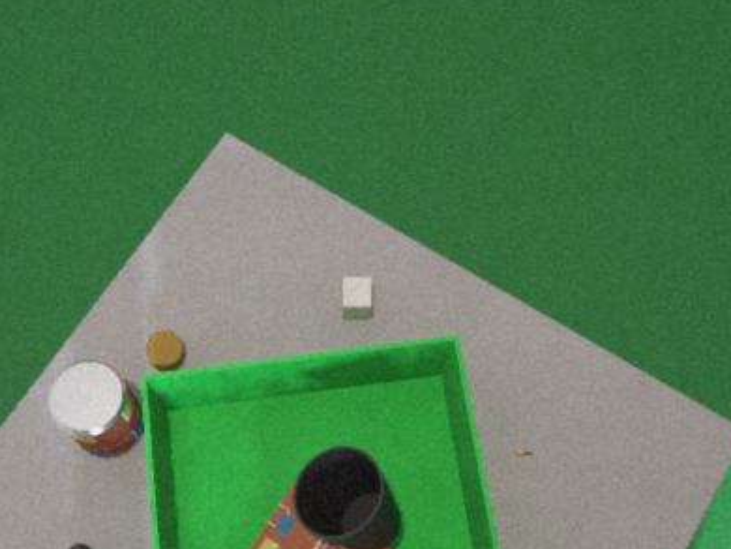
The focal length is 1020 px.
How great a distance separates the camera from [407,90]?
2.20 m

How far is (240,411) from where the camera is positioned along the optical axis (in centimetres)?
104.1

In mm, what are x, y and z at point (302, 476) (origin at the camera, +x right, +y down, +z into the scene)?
(-56, 180, 895)

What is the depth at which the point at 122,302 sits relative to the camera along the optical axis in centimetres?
108.5

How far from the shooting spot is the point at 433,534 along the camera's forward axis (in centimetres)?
100.2

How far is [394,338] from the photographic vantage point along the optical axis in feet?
3.55

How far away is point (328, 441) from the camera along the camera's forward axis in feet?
3.39

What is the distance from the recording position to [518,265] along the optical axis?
205.8 centimetres

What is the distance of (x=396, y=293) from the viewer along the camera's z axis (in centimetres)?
110.0

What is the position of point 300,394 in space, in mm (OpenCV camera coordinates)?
(-67, 125, 1051)

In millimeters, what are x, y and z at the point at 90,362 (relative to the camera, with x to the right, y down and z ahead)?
(-260, 83, 944)

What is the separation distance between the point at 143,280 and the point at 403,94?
121.4cm

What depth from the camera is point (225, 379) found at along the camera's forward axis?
3.168 ft
